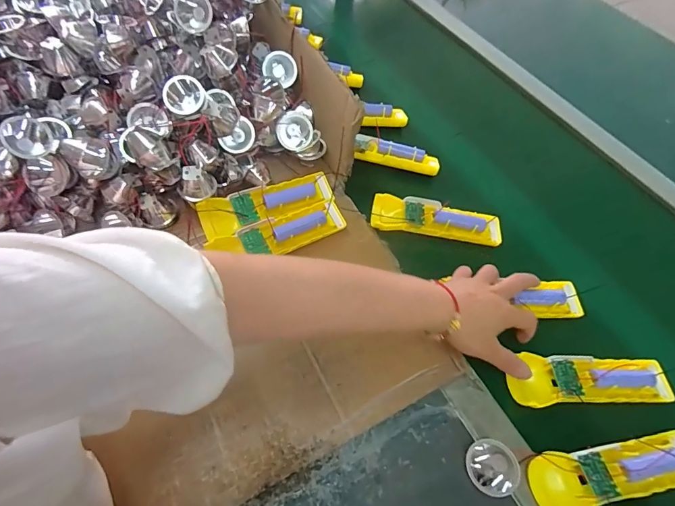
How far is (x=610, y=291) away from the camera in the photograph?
0.527 m

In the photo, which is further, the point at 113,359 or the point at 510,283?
the point at 510,283

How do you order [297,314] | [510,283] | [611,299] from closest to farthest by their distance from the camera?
[297,314], [510,283], [611,299]

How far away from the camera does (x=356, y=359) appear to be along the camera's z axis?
0.404 meters

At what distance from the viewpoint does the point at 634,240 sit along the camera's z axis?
1.796ft

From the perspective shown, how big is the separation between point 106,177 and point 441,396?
0.414 m

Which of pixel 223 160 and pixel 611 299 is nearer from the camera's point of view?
pixel 223 160

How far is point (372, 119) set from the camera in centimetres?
58.2

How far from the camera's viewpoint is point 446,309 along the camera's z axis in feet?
1.136

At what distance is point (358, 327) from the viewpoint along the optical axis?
321mm

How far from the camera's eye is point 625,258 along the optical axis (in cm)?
54.7

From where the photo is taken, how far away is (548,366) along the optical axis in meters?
0.406

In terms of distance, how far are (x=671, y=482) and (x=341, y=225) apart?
1.270 feet

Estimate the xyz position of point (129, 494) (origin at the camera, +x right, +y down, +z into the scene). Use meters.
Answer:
(-0.170, 0.198, 0.325)

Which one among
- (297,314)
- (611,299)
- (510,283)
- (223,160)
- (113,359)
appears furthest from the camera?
(611,299)

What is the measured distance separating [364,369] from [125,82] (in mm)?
390

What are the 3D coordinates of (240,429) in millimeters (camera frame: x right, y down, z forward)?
(-88, 160, 361)

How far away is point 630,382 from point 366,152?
0.389 m

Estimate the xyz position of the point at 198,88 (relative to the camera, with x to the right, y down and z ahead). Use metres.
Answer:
(-0.152, -0.179, 0.434)

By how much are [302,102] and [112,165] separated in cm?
23.7

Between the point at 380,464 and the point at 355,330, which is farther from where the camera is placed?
the point at 380,464

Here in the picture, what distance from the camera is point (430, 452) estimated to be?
0.370 metres

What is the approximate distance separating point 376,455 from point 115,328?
26.6 centimetres
